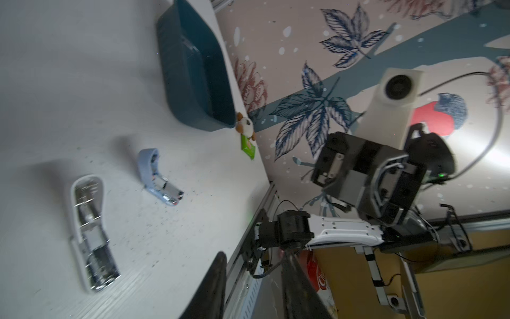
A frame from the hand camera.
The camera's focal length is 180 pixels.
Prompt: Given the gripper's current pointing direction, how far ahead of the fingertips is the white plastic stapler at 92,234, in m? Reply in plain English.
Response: Along where the gripper points, the separation between its tips and the white plastic stapler at 92,234 is 0.064 m.

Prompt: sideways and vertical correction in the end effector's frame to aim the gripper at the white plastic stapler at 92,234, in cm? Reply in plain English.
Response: The sideways and vertical offset from the gripper's axis to the white plastic stapler at 92,234 is 15.5 cm to the left and 5.5 cm down.

